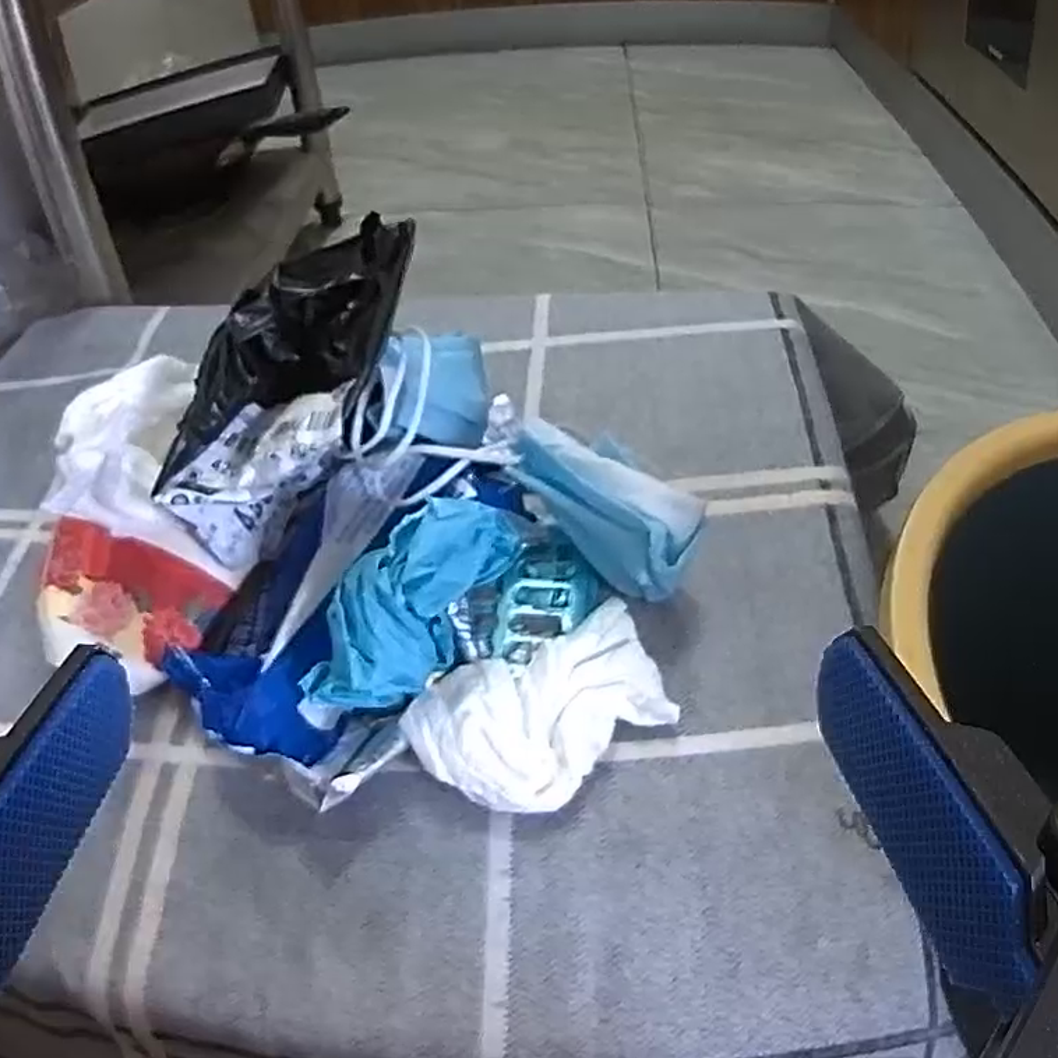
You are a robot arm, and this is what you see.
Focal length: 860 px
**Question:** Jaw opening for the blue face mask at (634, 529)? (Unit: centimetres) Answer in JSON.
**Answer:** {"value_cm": 3.8}

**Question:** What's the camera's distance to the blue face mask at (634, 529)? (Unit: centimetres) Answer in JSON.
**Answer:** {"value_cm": 30.0}

